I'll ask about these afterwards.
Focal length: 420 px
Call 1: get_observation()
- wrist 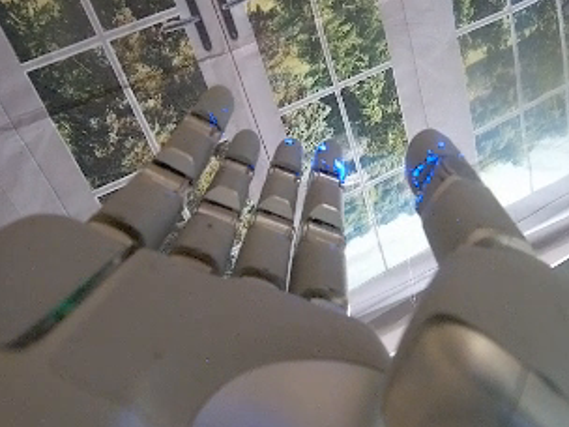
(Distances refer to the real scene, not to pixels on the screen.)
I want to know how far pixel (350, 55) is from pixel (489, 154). Roughly 38.6cm in a straight line.
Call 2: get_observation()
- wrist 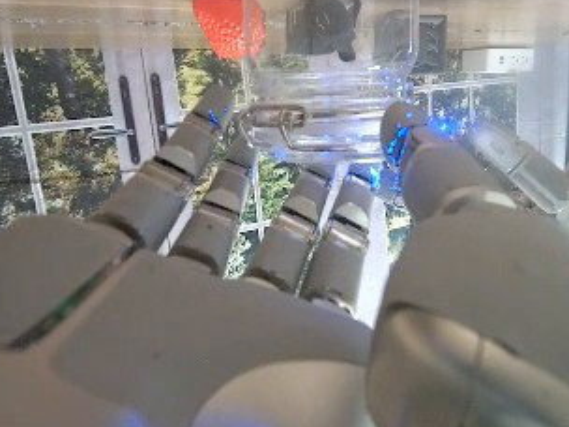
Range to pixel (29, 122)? Roughly 60.6cm.
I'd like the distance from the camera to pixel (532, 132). It's about 99.3cm away.
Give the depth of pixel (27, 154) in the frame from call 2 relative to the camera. Looks like 61.3cm.
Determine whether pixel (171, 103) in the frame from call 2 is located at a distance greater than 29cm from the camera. yes
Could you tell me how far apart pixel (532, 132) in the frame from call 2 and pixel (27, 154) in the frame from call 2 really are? It comes to 105.6cm.
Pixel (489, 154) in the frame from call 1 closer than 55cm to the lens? no
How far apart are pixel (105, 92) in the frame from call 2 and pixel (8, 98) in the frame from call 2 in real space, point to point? About 12.3cm.
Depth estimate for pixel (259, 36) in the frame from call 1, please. I'd estimate 66.5cm.
